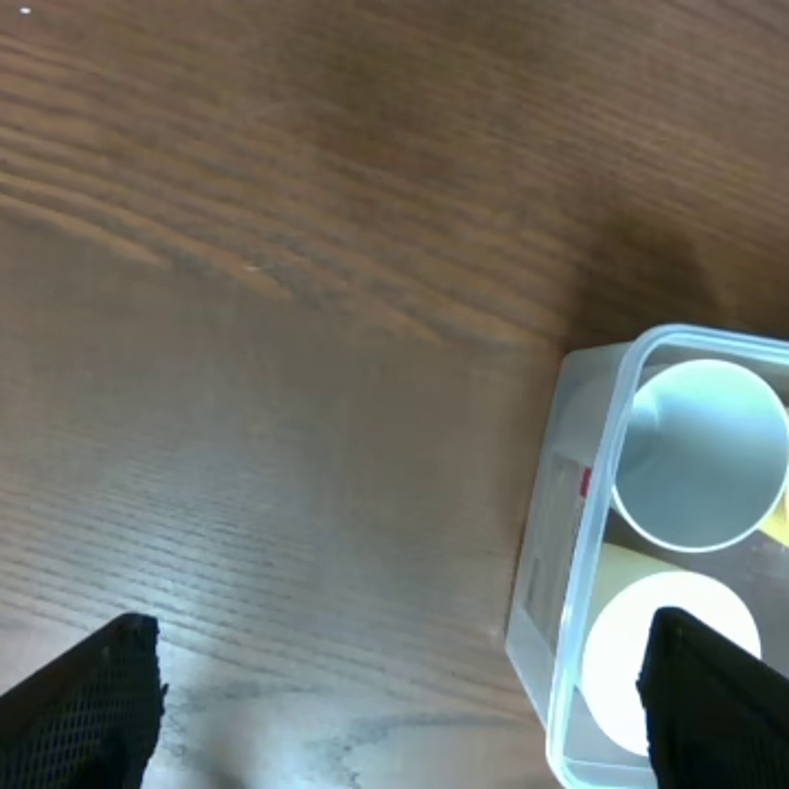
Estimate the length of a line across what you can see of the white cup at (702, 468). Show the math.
Physical span ≈ 7.7 cm
Edge pixels: (682, 552), (729, 363)
Apparent span = √((729 − 682)² + (552 − 363)²) = 195 px
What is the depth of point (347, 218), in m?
0.341
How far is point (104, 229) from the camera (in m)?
0.326
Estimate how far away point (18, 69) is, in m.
0.316
